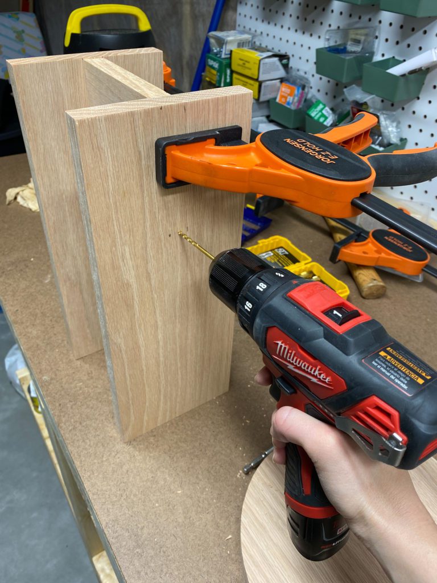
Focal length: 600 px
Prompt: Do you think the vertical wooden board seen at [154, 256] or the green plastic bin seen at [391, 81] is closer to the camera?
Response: the vertical wooden board

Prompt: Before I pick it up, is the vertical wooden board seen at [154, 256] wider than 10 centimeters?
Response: yep

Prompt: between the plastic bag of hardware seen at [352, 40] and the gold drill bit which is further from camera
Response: the plastic bag of hardware

